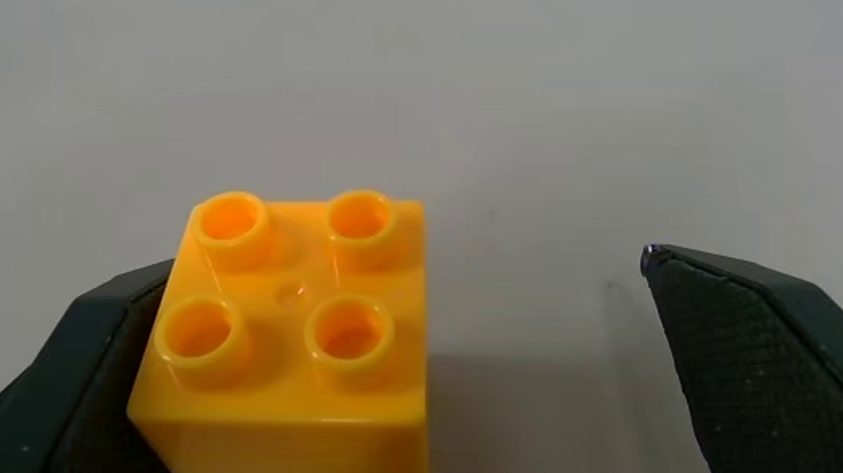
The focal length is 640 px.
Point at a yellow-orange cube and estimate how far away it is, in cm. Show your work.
Position in the image: (279, 398)
Endpoints: (142, 366), (425, 366)
Apparent size = 425 - 142 = 283 px
Physical size ≈ 3.1 cm
Distance = focal length × physical size / apparent size = 640 × 3.1 / 283 = 7.0 cm
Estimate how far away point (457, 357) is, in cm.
10.8
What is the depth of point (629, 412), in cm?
10.0
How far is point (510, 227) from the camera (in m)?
0.128
